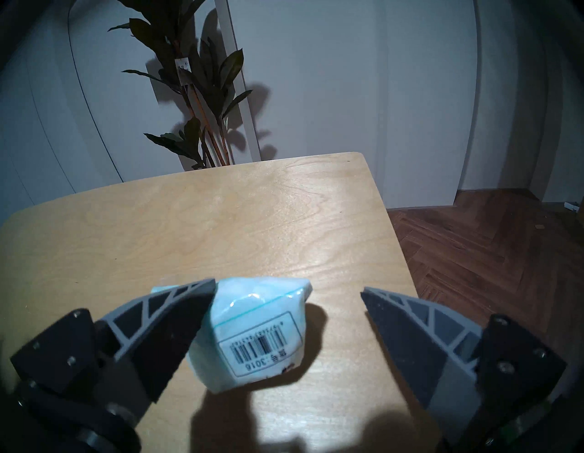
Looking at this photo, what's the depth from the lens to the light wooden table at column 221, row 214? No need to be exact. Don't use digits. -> twenty-six centimetres
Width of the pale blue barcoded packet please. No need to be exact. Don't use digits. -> five centimetres
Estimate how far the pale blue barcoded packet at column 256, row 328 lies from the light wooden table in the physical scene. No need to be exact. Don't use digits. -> eighteen centimetres
